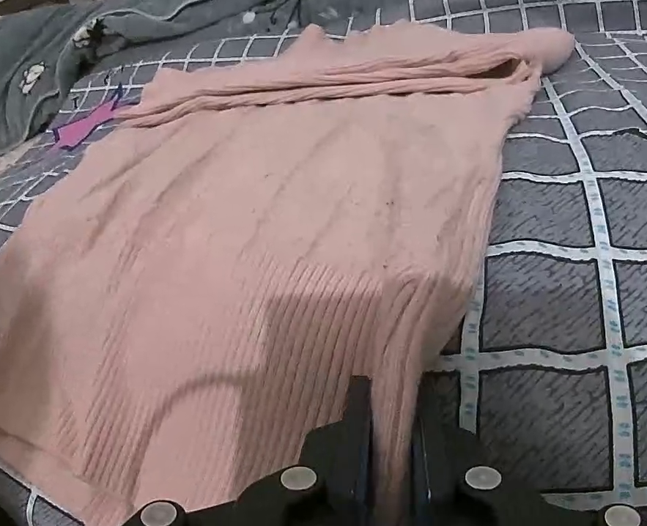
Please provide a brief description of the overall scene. A pink knitted garment with ribbed sections lies on a dark grey fabric surface patterned with pale grid lines. Black gripper parts with round, light-coloured discs are visible at the bottom edge. Some dark grey-green fabric lies in the upper left corner.
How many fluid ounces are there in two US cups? 16 fluid ounces
What depth would a depth sensor at the camera report for the spot at column 149, row 493? around 5.1 inches
how far apart the pink sweater @ column 267, row 247 and the spot at column 139, row 269 around 2.5 inches
I need the actual distance from the spot at column 86, row 166 to the spot at column 481, row 212, not the on-screen one. around 12.3 inches
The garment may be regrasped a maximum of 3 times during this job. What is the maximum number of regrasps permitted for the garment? 3 times
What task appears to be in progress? Folding or handling a garment
How far is the pink sweater @ column 267, row 247 from where the picture was taken? around 6.7 inches
